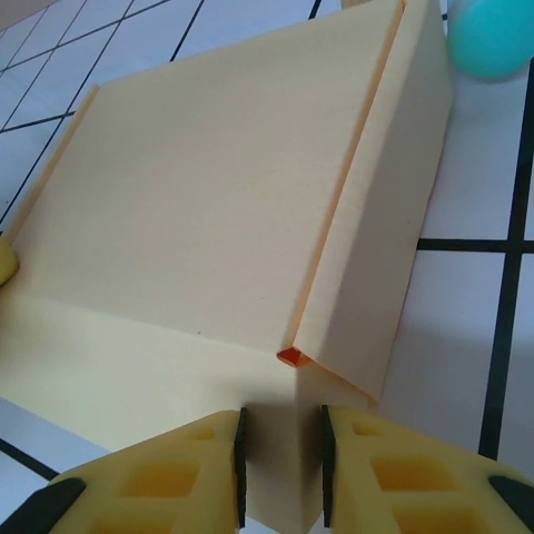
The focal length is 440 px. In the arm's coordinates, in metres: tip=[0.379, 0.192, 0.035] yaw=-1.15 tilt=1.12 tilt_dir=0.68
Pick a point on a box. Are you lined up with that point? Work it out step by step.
Box: pixel (198, 211)
Going straight down, the gripper lands at: (285, 433)
Gap right in the image ≈ -0.015 m
Gap up in the image ≈ 0.055 m
Image right, in the arm's axes = (cos(yaw), sin(yaw)) = (cos(-1.15), sin(-1.15)) = (0.408, -0.913)
Image up, in the arm's axes = (-sin(yaw), cos(yaw)) = (0.913, 0.408)
Move = gap right × image right + gap up × image up = -0.015 × (0.408, -0.913) + 0.055 × (0.913, 0.408) = (0.044, 0.036) m
Target = tip + move = (0.379, 0.192) + (0.044, 0.036) = (0.423, 0.228) m
Length of the move = √(0.044² + 0.036²) = 0.057 m
Lined up (within 0.02 m)? 0.057 ≥ 0.02, so no
